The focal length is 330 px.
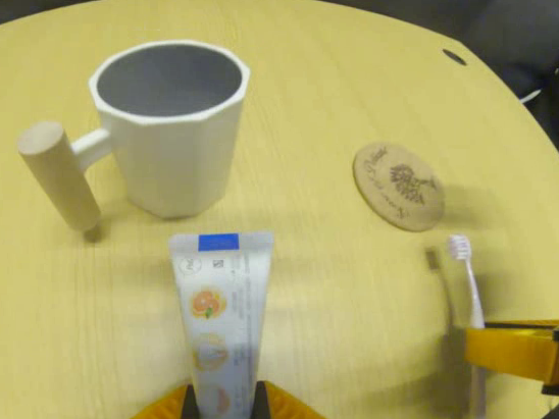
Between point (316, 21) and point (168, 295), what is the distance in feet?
1.56

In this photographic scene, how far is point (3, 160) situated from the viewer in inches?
7.58

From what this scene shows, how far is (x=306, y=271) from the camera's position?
199 millimetres

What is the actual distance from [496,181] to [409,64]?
8.73 inches

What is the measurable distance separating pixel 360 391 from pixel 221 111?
191 millimetres

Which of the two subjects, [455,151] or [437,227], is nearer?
[437,227]

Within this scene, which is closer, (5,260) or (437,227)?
(5,260)

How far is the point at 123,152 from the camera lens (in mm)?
140

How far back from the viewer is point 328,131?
272mm

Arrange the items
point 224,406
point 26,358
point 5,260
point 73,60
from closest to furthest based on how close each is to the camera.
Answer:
point 224,406 < point 26,358 < point 5,260 < point 73,60

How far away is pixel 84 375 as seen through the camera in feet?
0.44

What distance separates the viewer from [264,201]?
0.22 m

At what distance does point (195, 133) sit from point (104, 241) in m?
0.11

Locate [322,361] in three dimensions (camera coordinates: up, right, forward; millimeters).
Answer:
(-100, 29, 170)

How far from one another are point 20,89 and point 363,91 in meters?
0.37

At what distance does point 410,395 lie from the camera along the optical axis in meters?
0.17

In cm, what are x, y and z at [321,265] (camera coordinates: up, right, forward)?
(-4.0, 2.8, 20.3)

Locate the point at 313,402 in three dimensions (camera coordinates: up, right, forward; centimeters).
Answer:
(-12.4, 2.5, 15.5)

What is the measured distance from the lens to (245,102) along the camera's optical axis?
0.27m

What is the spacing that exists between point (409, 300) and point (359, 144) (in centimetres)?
15.1

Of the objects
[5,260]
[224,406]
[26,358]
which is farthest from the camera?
[5,260]

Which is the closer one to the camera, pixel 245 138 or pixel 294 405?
pixel 294 405

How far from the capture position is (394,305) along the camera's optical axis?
0.20 metres
